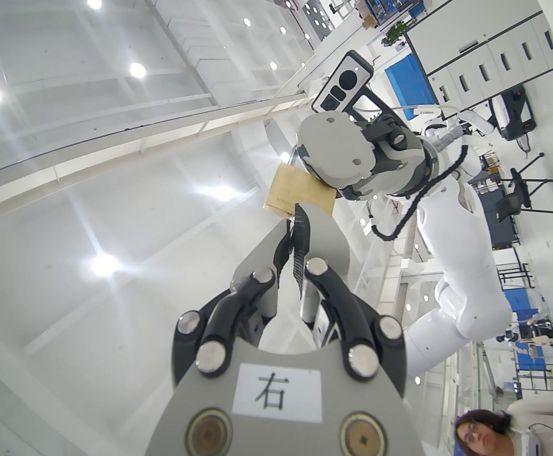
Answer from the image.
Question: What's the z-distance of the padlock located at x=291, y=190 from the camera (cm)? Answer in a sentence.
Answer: From the lens, the padlock located at x=291, y=190 is about 13.3 centimetres away.

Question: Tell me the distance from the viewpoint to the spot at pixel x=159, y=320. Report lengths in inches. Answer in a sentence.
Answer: The spot at pixel x=159, y=320 lies at roughly 85.5 inches from the camera.

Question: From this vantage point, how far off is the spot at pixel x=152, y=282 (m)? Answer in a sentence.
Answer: Along the camera's viewing axis, the spot at pixel x=152, y=282 is 2.225 metres out.

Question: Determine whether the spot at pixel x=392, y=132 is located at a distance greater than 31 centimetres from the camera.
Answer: no

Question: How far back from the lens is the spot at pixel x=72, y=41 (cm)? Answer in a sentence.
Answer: From the viewpoint of this photo, the spot at pixel x=72, y=41 is 207.2 centimetres away.

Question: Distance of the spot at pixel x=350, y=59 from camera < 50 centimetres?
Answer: yes

